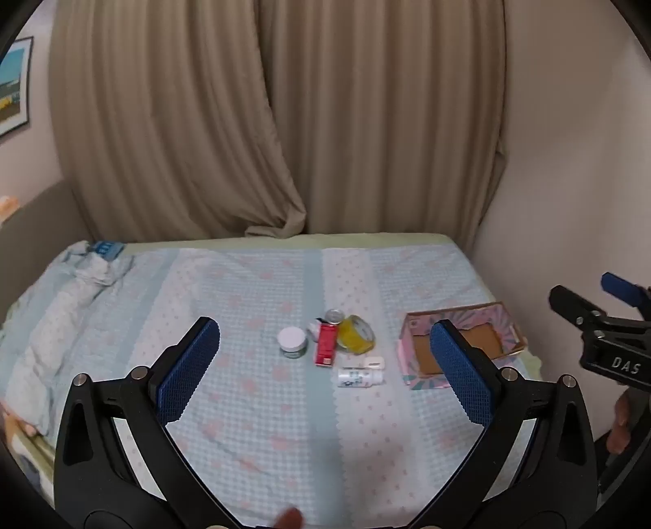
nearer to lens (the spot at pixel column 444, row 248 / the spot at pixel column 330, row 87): The spot at pixel column 330, row 87
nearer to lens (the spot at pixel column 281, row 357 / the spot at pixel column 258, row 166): The spot at pixel column 281, row 357
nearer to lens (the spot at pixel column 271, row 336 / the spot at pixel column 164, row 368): The spot at pixel column 164, row 368
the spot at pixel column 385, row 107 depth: 79.5 cm
